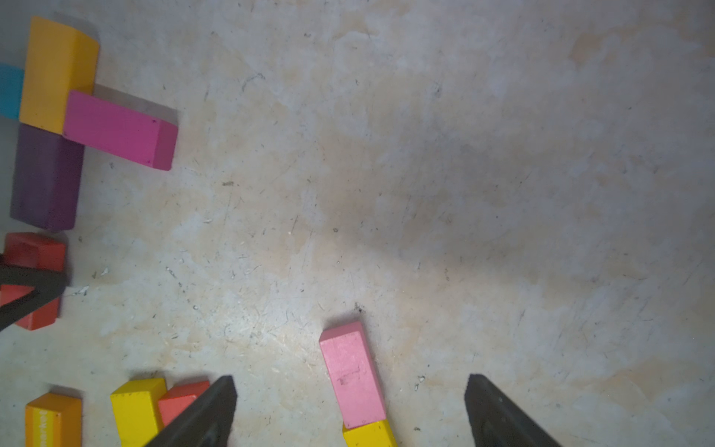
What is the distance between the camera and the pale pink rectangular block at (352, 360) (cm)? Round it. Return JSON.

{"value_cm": 16}

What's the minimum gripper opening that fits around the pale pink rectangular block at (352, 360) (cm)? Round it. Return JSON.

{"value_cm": 3}

